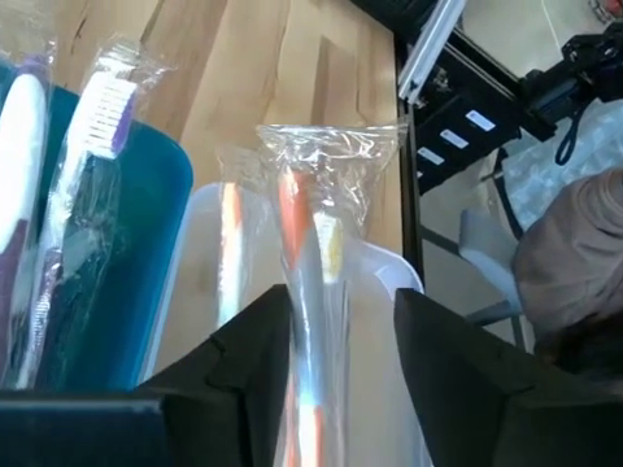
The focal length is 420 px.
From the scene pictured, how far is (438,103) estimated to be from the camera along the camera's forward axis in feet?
1.849

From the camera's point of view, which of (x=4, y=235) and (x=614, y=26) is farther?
(x=614, y=26)

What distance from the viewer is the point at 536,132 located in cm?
60.3

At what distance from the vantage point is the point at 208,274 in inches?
8.85

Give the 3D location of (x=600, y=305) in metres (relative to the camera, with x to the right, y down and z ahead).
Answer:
(0.377, 0.094, 0.552)

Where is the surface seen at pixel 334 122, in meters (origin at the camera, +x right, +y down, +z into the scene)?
(0.019, -0.093, 0.356)

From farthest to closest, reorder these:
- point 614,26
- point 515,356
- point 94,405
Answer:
point 614,26 → point 515,356 → point 94,405

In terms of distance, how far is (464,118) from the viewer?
0.577 m

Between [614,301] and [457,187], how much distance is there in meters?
1.666

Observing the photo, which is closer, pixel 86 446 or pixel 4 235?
pixel 86 446

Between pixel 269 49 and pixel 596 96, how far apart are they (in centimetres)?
46.1

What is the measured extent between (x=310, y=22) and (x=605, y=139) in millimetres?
1986

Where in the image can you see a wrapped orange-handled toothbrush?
(313, 234)

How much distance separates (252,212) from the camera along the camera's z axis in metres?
0.175

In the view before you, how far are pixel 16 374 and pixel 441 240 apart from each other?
5.939 feet

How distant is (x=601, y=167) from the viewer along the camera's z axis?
1876 mm

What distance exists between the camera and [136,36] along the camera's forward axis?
274 mm

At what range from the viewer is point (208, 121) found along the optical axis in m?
0.279
